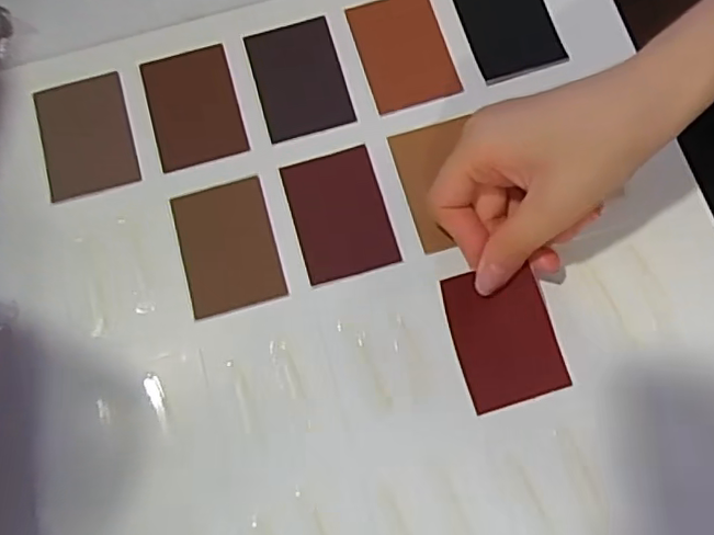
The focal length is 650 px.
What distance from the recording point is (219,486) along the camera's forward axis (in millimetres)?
305

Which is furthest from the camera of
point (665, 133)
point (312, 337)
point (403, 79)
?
point (403, 79)

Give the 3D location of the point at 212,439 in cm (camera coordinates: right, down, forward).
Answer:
(-6.9, 8.2, 31.0)

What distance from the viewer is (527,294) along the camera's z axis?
1.010ft

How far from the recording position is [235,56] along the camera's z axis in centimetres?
36.3

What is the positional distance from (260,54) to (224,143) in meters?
0.058

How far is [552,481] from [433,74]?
0.217 metres

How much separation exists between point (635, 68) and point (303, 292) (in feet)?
0.597

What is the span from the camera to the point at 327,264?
32.9 cm

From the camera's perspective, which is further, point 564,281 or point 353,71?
point 353,71

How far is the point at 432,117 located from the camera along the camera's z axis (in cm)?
34.8

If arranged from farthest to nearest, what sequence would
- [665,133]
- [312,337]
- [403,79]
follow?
[403,79], [312,337], [665,133]

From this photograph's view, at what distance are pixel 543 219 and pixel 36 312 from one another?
9.92 inches

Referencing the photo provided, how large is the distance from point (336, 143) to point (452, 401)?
0.147 meters

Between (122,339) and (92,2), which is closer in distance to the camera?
(122,339)

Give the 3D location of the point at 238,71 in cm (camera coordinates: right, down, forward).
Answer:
(-6.6, -10.9, 35.9)

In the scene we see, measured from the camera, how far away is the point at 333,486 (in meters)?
0.303

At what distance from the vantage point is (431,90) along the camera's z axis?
1.154ft

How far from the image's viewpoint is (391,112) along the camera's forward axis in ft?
1.148

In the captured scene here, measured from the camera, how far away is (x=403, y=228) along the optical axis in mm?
332

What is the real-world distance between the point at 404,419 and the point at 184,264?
0.446 feet

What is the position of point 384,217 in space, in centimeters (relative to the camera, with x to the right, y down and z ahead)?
(1.4, -2.6, 33.5)

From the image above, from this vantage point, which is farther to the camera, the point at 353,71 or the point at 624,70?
the point at 353,71
